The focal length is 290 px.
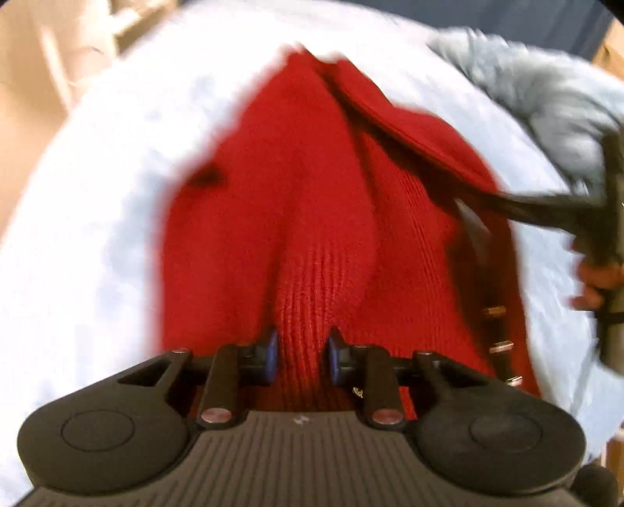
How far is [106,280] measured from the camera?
23.8 cm

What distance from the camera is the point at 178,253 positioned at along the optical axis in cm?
24.0

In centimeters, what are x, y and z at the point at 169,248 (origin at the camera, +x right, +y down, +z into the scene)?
(-12.3, -1.2, 24.8)

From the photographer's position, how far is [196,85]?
1.376 feet

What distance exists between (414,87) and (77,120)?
716 millimetres

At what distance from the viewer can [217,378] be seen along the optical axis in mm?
78

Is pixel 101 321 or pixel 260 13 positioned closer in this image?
pixel 101 321

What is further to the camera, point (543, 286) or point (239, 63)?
point (239, 63)

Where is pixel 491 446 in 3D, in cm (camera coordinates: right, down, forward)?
(4.0, 3.9, 4.3)

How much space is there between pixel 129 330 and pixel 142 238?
98 mm

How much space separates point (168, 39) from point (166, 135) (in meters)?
0.484

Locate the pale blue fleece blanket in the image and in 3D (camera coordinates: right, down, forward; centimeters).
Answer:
(90, 218), at (-24.5, -4.9, 26.7)

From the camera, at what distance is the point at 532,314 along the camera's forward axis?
303mm

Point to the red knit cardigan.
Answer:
[312, 203]

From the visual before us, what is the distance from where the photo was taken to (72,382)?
0.183 meters

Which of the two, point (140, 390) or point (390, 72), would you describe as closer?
point (140, 390)

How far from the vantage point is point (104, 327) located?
0.711 ft

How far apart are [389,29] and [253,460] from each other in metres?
1.245

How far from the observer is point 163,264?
24.3 cm
